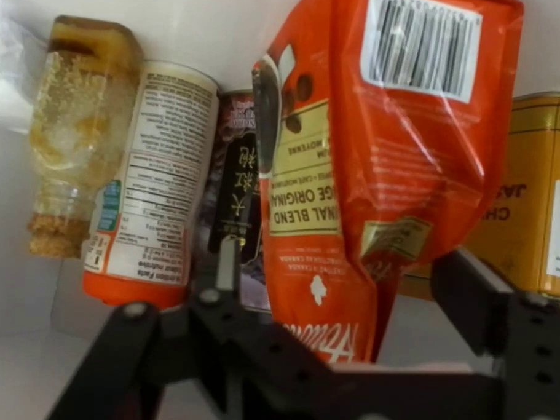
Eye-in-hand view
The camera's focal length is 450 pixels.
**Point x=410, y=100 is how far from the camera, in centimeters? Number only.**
14.7

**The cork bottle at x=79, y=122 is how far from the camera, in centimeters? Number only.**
21.8

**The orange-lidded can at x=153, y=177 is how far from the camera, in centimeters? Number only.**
25.3

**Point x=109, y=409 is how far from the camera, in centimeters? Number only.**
7.9

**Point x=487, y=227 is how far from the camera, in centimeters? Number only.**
23.6

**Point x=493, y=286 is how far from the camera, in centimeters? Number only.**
13.6

